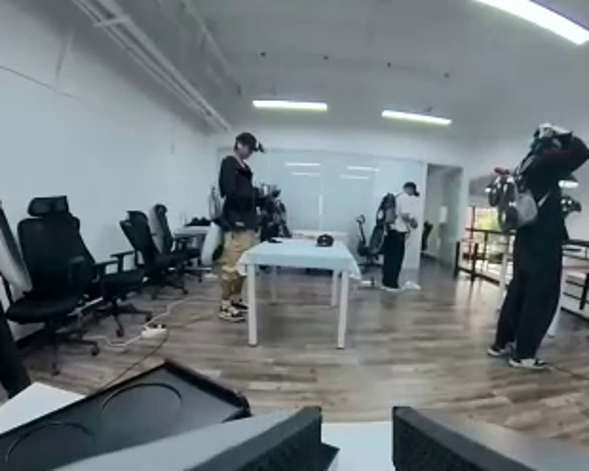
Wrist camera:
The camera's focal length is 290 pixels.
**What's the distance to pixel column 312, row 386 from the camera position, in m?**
1.659m

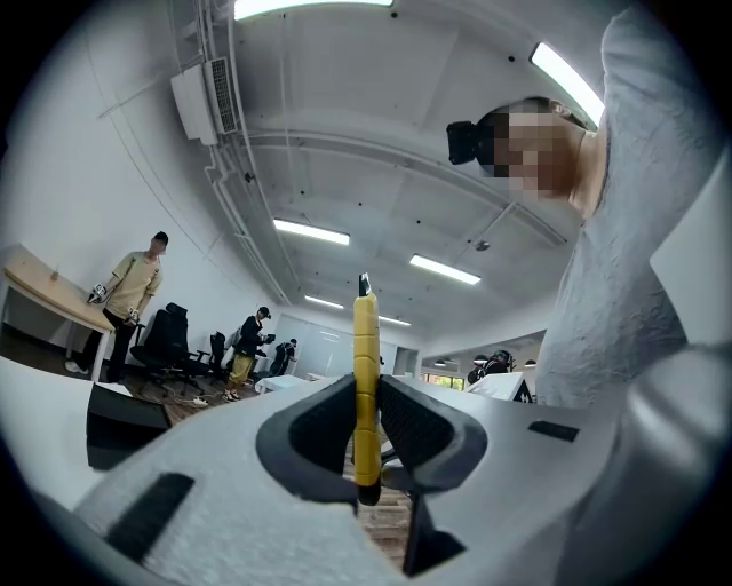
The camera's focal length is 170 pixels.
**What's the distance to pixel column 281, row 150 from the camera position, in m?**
1.928m

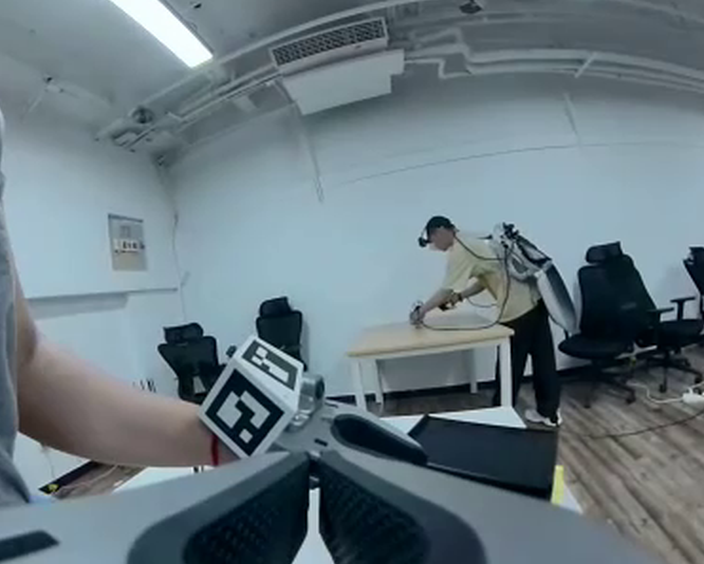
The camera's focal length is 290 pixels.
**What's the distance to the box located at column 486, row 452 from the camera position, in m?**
0.389m

